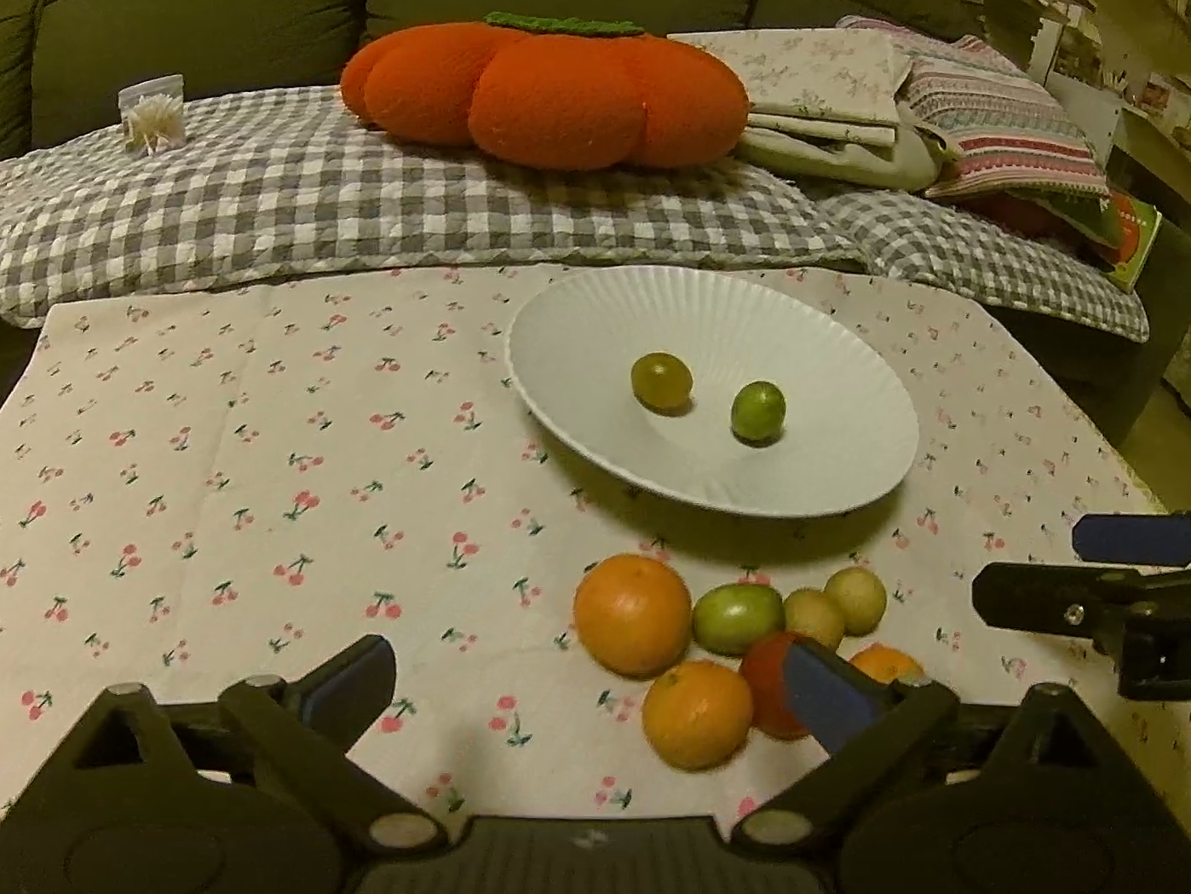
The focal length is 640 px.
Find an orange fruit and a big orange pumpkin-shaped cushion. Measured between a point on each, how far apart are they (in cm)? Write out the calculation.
Orange fruit: pixel (632, 608), depth ≈ 20.7 cm
Big orange pumpkin-shaped cushion: pixel (537, 100), depth ≈ 38.0 cm
Offset across the image ≈ 31.5 cm
Depth offset = 38.0 − 20.7 = 17.3 cm
Straight-line distance = √(offset across the image² + depth offset²) = √(31.5² + 17.3²) = 35.9 cm
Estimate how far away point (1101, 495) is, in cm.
34.2
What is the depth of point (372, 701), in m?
0.124
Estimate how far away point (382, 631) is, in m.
0.223
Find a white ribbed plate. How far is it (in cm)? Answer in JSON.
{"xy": [850, 439], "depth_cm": 30.3}
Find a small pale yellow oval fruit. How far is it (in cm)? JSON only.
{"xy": [854, 589], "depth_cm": 23.7}
